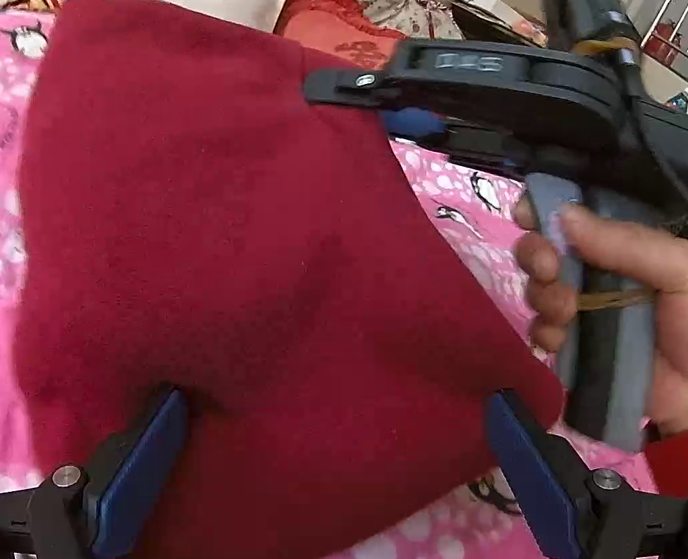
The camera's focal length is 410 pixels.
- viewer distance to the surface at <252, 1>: 66 cm
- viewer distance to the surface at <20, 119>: 18 cm
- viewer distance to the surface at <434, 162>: 47 cm
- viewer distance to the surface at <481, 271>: 32 cm
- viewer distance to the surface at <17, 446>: 12 cm
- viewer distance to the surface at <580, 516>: 6 cm
